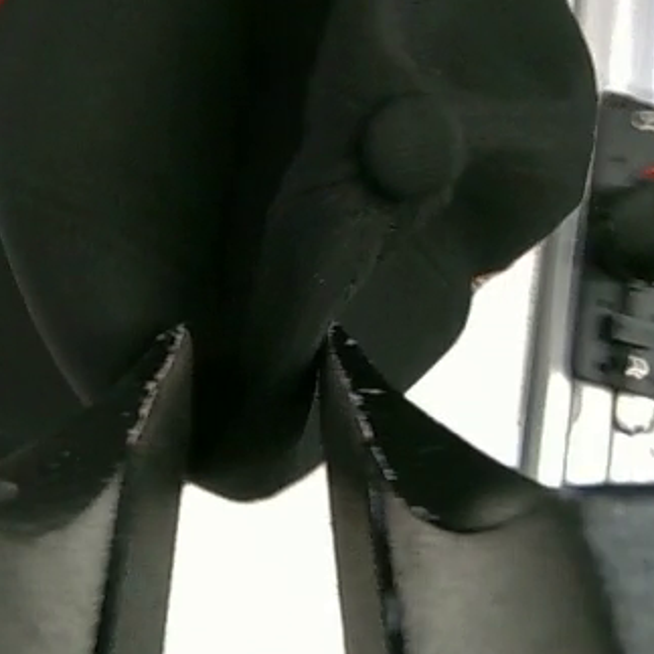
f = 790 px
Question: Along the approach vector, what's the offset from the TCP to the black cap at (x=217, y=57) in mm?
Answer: 46 mm

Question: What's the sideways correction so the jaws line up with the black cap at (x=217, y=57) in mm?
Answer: 7 mm to the left

